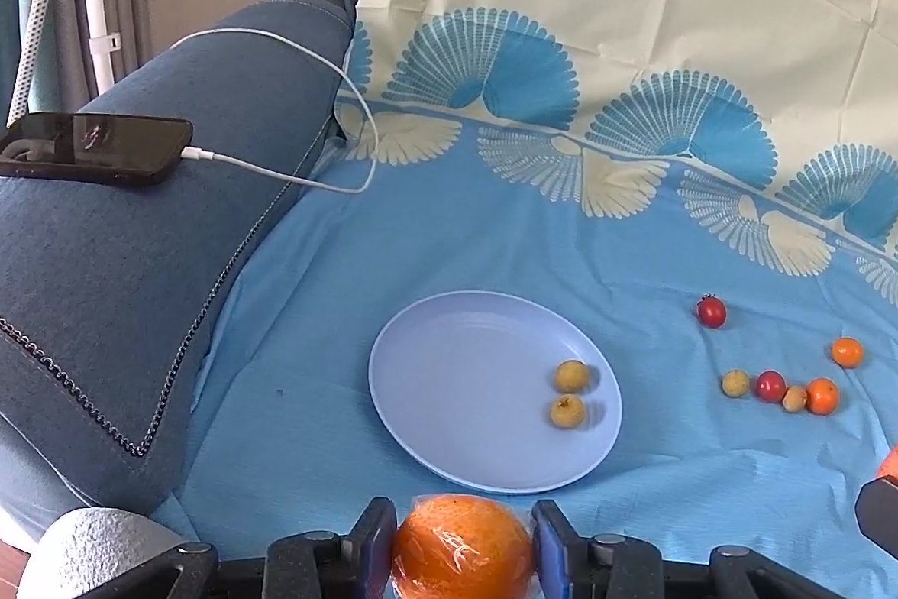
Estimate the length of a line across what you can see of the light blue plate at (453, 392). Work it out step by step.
Real size ~ 19.6 cm
Opposite edges: (370, 354), (619, 431)
Size in the image = sqrt((619 - 370)**2 + (431 - 354)**2) = 261 px
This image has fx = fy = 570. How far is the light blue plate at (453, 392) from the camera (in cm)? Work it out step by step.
Distance from the camera = focal length * real size / size in the image = 570 * 19.6 / 261 = 42.8 cm
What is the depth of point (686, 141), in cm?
70.1
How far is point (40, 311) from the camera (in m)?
0.245
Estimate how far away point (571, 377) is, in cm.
45.0
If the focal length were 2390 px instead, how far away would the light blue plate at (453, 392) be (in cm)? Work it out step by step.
Distance from the camera = focal length * real size / size in the image = 2390 * 19.6 / 261 = 179.5 cm
